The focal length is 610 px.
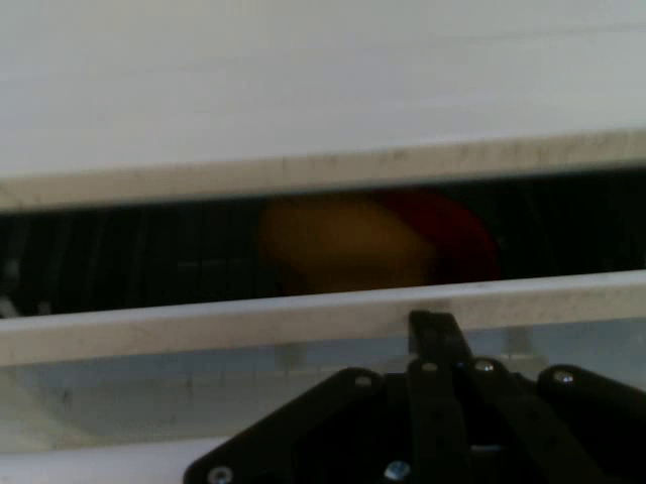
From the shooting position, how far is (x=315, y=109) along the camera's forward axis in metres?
0.22

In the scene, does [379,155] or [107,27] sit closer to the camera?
[379,155]

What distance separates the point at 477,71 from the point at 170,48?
0.400 ft

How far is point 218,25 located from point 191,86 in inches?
1.54

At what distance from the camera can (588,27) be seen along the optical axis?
241 mm

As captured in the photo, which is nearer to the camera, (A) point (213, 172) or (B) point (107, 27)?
(A) point (213, 172)

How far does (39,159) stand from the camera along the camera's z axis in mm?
214

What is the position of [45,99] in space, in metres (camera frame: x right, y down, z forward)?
(-0.105, -0.054, 0.234)

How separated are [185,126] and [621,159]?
0.504 feet

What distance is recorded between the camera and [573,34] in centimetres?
23.9

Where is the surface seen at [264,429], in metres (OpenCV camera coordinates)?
(-0.011, 0.036, 0.116)

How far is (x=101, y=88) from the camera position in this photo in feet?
0.77

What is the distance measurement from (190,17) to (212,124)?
0.227ft

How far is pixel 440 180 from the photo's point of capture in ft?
0.71

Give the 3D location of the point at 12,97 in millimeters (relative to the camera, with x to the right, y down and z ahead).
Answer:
(-119, -55, 235)

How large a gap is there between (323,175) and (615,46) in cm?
12.3

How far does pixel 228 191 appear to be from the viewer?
0.21 m

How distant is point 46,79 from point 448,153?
15.8 centimetres

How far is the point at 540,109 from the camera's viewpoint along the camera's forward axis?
8.47 inches

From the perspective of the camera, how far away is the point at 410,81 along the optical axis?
0.23 metres
